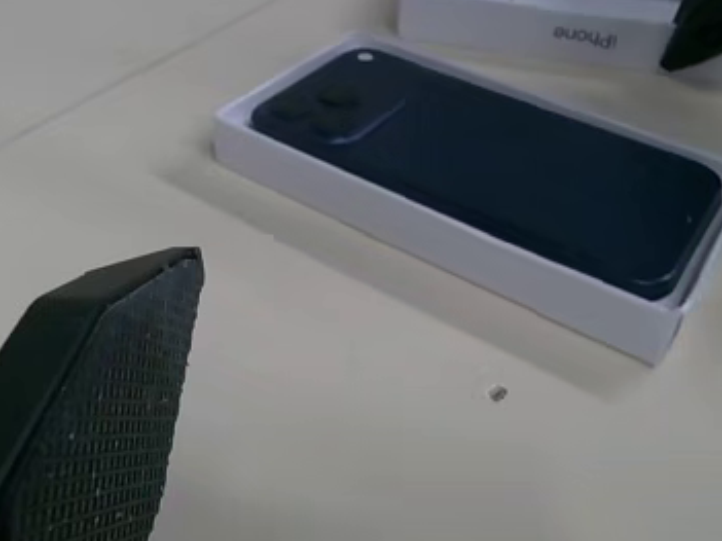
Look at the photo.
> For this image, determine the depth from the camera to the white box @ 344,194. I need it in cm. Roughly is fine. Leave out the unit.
27
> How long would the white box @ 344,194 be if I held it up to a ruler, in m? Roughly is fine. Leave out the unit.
0.17
